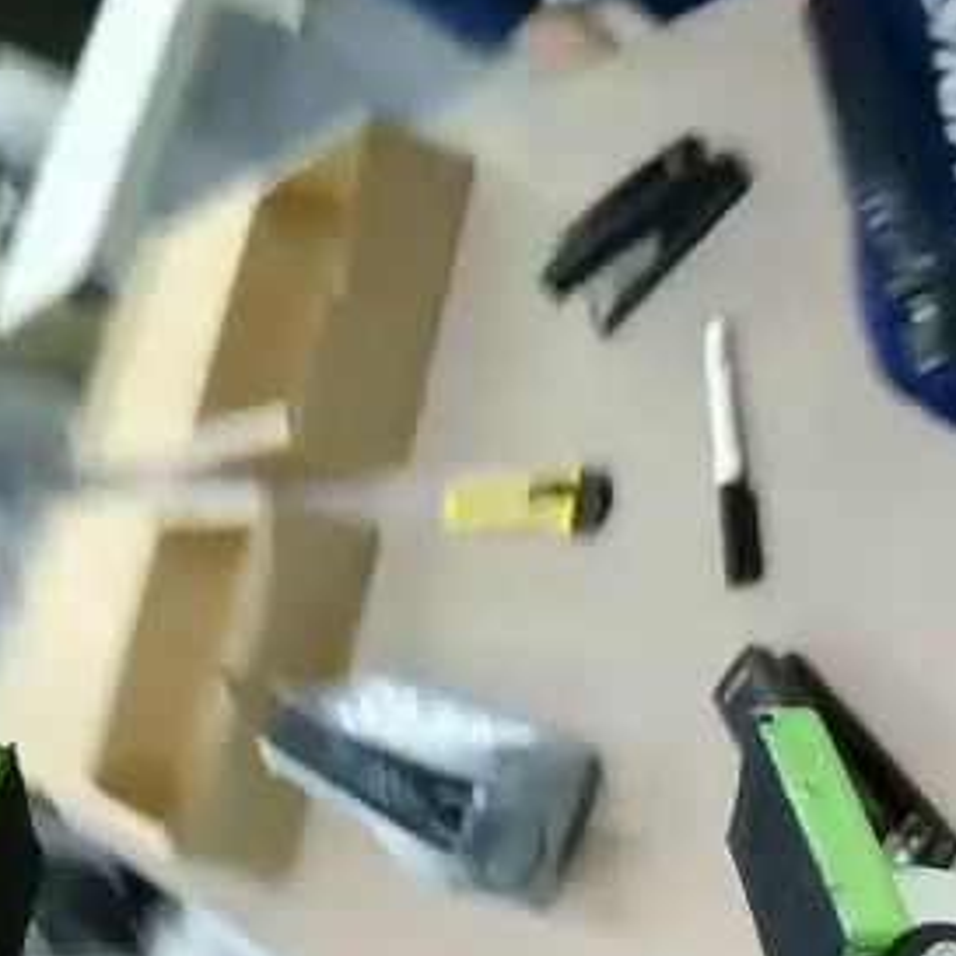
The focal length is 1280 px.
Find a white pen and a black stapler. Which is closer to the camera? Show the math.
White pen: at (730, 456), depth ≈ 55.7 cm
Black stapler: at (642, 229), depth ≈ 62.9 cm
Depths: 55.7 < 62.9
Closer to the camera: white pen
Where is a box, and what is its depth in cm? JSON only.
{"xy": [355, 267], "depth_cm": 83.3}
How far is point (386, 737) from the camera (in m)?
0.631
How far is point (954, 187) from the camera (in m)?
0.419
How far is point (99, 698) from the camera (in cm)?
92.6
